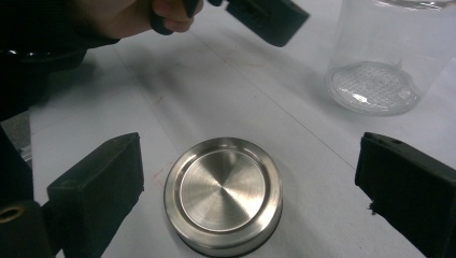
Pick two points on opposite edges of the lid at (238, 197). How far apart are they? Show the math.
Real span ≈ 6.9 cm
Endpoints: (165, 197), (281, 197)
Span in the image = 281 - 165 = 116 px
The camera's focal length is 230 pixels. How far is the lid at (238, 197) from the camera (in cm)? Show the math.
Distance = focal length * real span / span in the image = 230 * 6.9 / 116 = 13.7 cm
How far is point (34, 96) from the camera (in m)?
0.236
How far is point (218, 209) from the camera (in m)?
0.134
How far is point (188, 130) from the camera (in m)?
0.197
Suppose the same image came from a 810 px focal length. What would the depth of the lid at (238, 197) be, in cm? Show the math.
Distance = focal length * real span / span in the image = 810 * 6.9 / 116 = 48.2 cm
